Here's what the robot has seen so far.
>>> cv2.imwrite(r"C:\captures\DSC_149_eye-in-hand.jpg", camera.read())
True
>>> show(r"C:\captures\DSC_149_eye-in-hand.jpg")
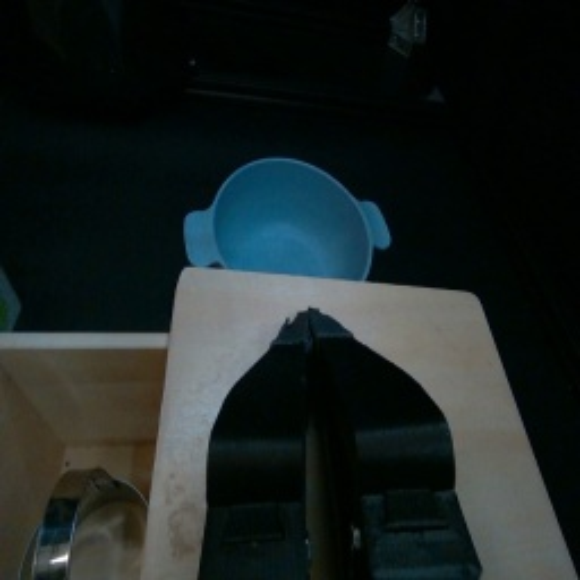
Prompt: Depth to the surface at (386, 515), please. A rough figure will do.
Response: 3 inches

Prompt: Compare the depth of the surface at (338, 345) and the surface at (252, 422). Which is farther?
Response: The surface at (338, 345)

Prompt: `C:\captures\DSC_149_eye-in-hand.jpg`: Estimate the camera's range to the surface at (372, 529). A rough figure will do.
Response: 3 inches

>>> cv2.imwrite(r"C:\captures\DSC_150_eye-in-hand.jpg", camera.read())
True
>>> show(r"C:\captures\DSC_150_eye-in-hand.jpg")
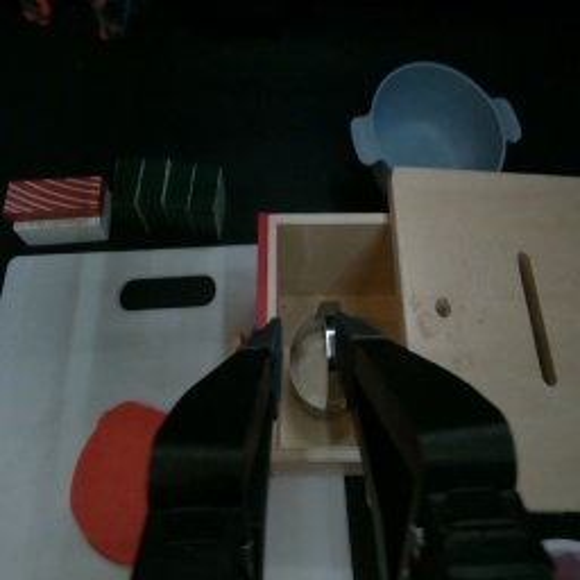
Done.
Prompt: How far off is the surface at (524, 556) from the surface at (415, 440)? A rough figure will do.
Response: 1 inch

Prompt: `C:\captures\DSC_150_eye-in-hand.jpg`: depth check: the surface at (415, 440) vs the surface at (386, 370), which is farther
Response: The surface at (386, 370)

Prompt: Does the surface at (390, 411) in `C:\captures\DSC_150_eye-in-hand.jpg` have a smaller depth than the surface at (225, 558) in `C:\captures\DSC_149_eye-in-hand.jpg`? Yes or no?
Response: No

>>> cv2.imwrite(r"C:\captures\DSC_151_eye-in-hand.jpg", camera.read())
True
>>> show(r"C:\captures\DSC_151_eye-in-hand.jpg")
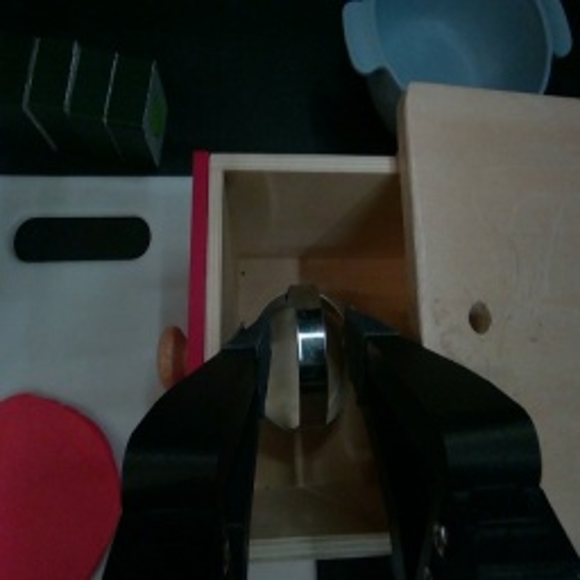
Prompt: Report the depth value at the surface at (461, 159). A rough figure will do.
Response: 5 inches

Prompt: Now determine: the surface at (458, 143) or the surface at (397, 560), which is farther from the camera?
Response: The surface at (458, 143)

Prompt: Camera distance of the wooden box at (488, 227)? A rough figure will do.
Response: 5 inches

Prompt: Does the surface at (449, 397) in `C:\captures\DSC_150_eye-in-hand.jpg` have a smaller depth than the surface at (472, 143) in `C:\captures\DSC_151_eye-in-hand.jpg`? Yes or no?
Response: Yes

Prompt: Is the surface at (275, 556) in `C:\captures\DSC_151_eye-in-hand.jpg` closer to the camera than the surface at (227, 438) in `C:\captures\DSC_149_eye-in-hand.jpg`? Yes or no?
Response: No

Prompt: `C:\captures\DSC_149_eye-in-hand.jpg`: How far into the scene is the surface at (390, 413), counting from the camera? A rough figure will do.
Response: 3 inches

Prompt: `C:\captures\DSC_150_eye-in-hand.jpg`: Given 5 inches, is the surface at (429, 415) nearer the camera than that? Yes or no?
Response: Yes

